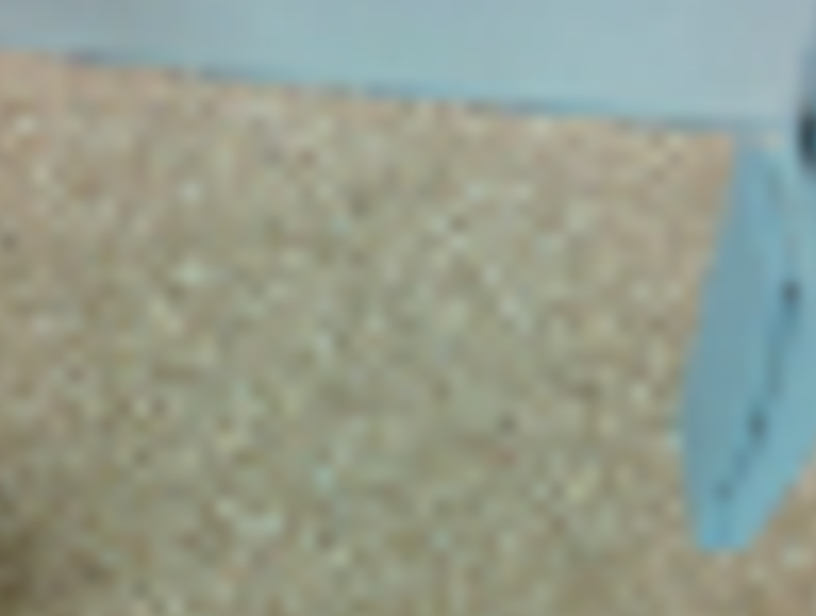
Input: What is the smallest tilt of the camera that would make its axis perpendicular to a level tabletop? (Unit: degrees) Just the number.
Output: 41
